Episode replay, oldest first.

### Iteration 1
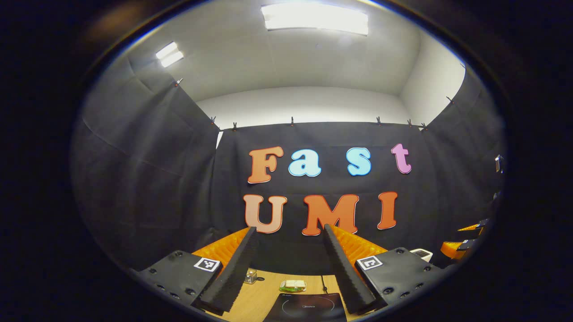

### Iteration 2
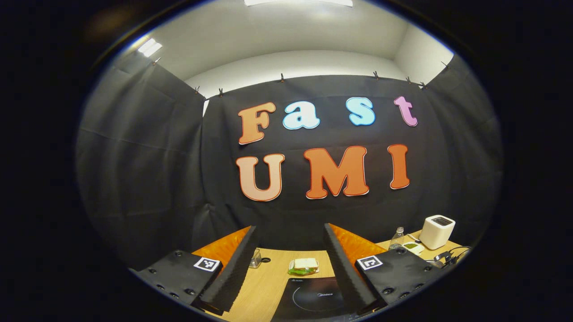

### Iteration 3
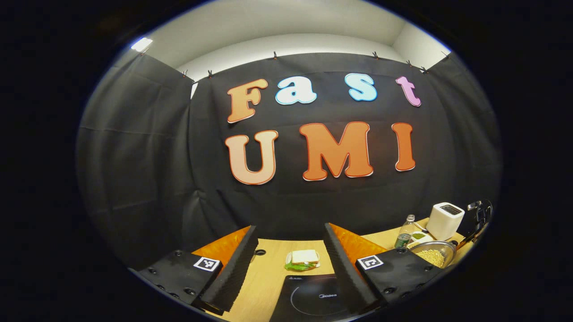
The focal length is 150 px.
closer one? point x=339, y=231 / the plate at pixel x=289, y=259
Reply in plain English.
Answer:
Point x=339, y=231 sits closer.
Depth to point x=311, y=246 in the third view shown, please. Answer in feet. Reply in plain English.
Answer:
The depth is 1.8 ft.
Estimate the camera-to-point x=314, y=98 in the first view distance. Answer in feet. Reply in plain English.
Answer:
That's 6.9 ft.
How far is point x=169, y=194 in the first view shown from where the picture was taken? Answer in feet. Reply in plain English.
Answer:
Point x=169, y=194 in the first view shown sits about 1.9 ft away.
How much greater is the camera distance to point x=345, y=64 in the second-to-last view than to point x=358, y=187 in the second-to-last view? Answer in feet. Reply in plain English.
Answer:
Point x=345, y=64 in the second-to-last view is 2.8 ft farther back.
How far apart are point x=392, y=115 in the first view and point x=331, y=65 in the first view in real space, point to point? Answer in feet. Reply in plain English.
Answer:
They're about 4.5 ft apart.
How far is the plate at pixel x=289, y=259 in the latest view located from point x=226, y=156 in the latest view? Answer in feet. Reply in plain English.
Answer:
~2.2 ft
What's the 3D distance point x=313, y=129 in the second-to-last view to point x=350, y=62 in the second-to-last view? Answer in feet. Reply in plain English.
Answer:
It comes to 6.4 ft.
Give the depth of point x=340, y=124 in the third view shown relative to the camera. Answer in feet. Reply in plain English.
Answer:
It's roughly 2.1 ft from the lens.
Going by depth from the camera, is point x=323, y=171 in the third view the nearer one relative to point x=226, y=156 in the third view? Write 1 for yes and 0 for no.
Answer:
1
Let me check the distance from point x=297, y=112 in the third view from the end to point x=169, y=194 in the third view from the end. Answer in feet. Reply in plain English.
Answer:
approx 6.5 ft
